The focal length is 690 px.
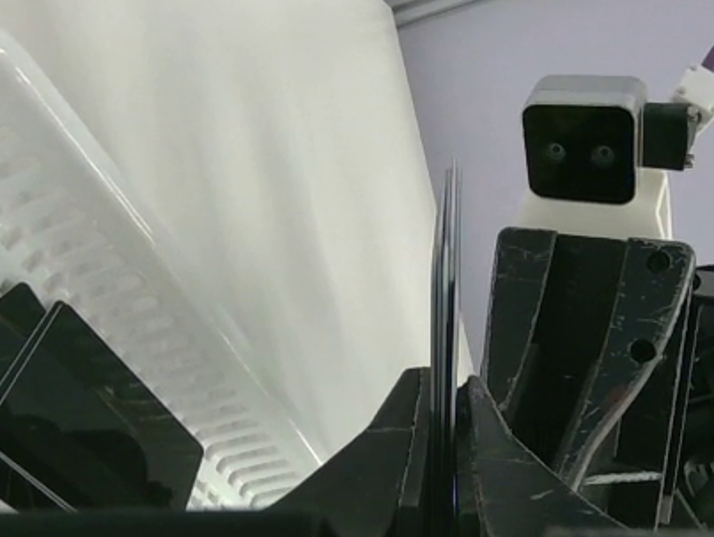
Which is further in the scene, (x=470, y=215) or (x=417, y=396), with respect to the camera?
(x=470, y=215)

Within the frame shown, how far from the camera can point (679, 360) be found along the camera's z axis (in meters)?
0.222

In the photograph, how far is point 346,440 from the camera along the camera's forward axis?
0.419m

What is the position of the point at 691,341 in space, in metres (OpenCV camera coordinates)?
(0.118, 0.025, 0.231)

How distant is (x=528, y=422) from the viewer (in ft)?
0.679

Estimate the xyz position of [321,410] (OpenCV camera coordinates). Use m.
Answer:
(-0.020, 0.081, 0.399)

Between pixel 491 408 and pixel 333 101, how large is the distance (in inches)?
17.63

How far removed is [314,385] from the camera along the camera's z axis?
39.9 cm

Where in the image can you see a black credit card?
[447, 257]

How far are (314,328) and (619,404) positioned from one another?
0.245m

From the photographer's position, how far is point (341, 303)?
18.22 inches

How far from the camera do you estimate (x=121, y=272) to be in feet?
0.777

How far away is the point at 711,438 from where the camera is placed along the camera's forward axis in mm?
294

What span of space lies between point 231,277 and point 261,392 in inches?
3.53

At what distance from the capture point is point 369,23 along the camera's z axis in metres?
0.677

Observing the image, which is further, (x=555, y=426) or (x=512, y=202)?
(x=512, y=202)

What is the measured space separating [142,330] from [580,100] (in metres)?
0.173

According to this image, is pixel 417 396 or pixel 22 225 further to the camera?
pixel 22 225
